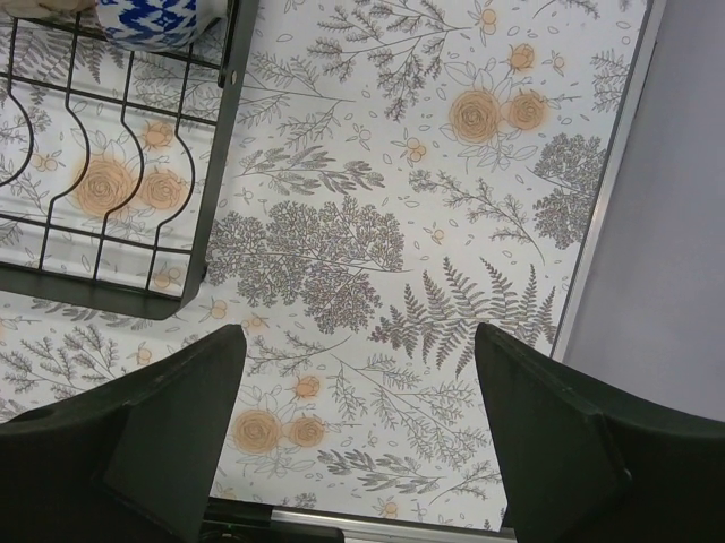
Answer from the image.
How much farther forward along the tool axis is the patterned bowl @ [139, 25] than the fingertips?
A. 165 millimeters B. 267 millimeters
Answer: A
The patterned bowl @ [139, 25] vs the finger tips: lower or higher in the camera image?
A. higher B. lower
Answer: A
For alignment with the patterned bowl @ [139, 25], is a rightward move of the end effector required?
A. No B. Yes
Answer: A
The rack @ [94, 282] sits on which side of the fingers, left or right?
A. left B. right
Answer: A
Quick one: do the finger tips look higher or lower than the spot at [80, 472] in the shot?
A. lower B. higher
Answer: B
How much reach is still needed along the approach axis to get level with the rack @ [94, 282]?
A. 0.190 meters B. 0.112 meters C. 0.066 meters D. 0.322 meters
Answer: B
